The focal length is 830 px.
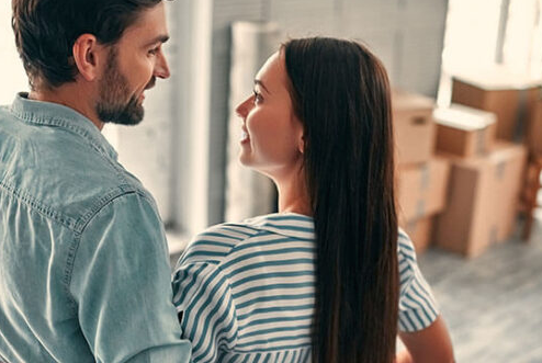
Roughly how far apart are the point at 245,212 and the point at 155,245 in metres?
3.07

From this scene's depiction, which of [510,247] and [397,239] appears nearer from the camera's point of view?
[397,239]

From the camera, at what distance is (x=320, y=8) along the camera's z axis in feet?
14.1

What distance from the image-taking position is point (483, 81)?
193 inches

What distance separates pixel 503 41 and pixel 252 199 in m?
2.68

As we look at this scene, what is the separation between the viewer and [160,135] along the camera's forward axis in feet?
13.4

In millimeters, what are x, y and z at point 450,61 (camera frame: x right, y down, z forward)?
(1234, -822, 5757)

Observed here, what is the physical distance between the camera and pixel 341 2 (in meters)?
4.36

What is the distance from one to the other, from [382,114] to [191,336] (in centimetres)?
43

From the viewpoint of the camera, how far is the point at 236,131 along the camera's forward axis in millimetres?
3938

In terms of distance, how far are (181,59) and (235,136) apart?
0.46 m

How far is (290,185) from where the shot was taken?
1.30 m

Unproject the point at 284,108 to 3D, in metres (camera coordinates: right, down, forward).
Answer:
(0.02, -0.11, 1.27)

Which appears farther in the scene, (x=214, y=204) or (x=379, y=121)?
(x=214, y=204)

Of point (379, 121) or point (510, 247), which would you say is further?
point (510, 247)

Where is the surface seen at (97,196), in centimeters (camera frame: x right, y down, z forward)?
(-21, 2, 100)

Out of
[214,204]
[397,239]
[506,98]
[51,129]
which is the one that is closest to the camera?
[51,129]

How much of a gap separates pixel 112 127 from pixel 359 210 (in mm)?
2808

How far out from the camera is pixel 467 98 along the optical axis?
4928mm

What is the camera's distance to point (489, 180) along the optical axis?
4480 millimetres

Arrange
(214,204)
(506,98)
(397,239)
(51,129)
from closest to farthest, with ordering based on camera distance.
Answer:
(51,129)
(397,239)
(214,204)
(506,98)

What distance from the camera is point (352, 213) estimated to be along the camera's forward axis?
1227 millimetres

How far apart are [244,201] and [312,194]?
111 inches
